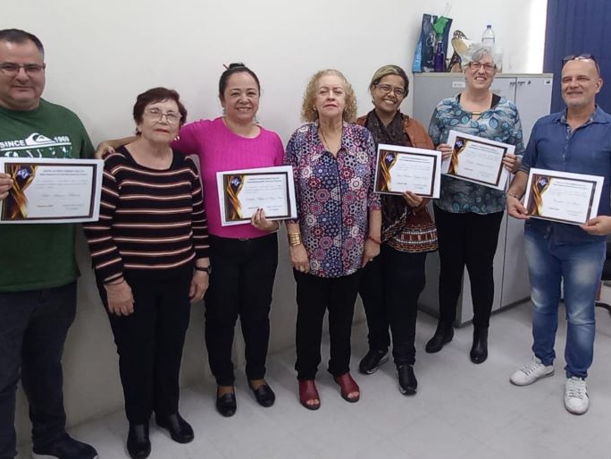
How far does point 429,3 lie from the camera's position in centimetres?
322

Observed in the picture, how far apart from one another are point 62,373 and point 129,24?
1401mm

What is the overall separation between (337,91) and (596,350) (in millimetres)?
2106

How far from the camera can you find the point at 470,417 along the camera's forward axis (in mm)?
2366

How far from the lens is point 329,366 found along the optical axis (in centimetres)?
255

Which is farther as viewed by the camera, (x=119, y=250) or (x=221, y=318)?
(x=221, y=318)

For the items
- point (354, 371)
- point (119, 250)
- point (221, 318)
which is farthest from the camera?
point (354, 371)

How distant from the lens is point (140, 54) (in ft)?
6.99

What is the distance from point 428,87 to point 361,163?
1278mm

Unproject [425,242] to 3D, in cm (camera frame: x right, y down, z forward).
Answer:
(55, 6, 244)

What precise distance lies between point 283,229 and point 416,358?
3.29 feet

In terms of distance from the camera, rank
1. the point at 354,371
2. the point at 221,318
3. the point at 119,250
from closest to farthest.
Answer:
the point at 119,250
the point at 221,318
the point at 354,371

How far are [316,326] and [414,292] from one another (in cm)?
51

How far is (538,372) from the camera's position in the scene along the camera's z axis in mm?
2636

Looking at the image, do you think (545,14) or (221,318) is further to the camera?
(545,14)

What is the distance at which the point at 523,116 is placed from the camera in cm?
314

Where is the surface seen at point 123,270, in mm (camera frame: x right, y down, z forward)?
(-660, 149, 1883)

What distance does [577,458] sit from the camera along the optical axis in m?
2.11

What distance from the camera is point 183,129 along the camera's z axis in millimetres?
2144

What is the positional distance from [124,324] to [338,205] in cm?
94

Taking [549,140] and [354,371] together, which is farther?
[354,371]

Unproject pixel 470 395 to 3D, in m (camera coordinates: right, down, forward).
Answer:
(0.78, 0.78, 2.53)

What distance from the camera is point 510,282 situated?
348cm
